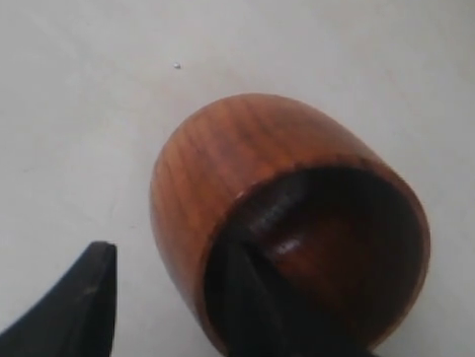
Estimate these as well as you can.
The straight-line distance between the gripper tips and the wooden cup located at column 259, row 155 is 0.04 m.
